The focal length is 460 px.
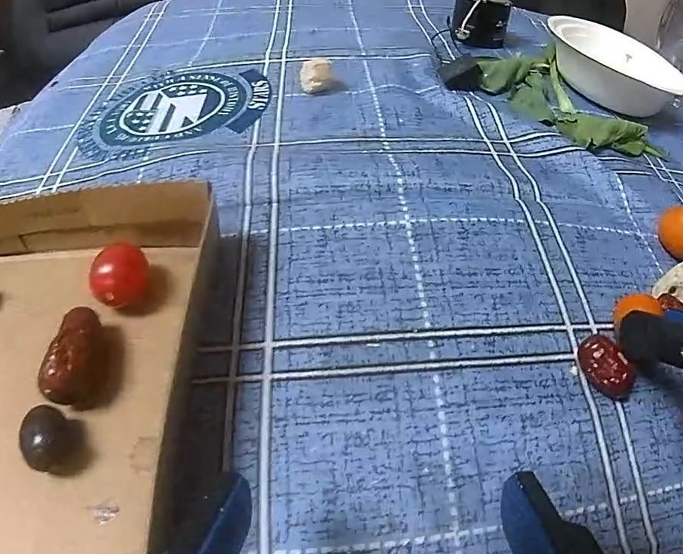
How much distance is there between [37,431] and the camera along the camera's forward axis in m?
0.140

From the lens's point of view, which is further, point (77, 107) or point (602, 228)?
point (77, 107)

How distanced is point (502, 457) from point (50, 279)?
23.5 cm

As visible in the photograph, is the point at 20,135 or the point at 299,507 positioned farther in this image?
the point at 20,135

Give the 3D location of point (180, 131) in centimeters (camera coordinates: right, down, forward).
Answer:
(-11.1, -10.4, 29.9)

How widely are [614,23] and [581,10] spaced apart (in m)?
0.127

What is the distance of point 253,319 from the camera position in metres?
0.199

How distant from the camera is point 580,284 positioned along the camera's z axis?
0.709ft

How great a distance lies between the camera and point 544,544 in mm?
75

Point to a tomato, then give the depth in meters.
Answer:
(119,274), 0.184 meters

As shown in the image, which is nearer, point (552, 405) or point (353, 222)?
point (552, 405)

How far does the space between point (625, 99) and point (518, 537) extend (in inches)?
14.84

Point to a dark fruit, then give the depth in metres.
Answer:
(44, 438), 0.139 metres

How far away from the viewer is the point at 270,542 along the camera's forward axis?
0.457ft

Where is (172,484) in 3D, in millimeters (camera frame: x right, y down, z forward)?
(-61, 70, 143)

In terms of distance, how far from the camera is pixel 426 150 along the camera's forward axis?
282mm

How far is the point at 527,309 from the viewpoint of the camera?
0.673ft

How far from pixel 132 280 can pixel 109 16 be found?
1.286 meters

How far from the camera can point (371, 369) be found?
184mm
